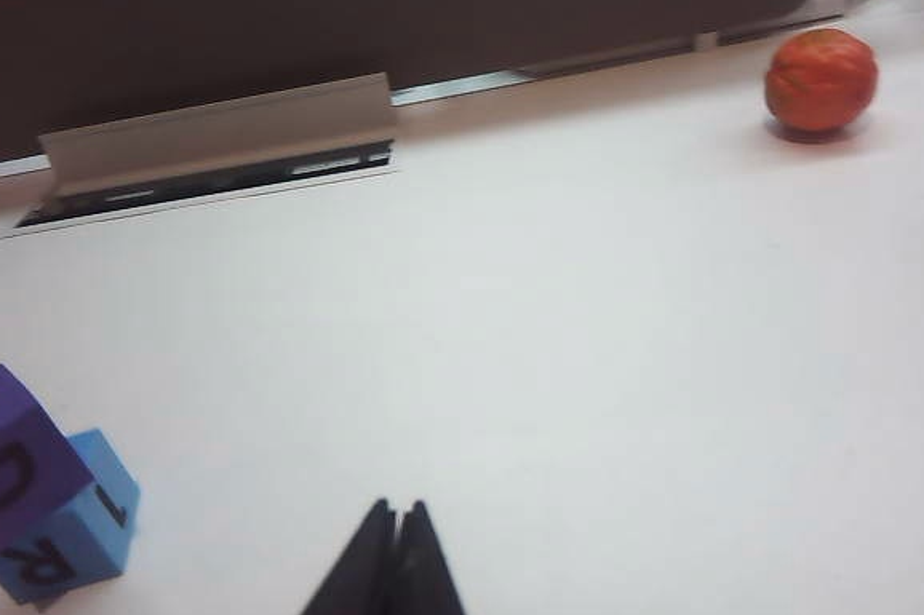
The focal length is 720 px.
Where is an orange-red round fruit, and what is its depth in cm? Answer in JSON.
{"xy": [820, 79], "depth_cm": 52.3}
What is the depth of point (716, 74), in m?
0.693
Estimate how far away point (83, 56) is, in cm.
73.5
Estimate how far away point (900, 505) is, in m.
0.302
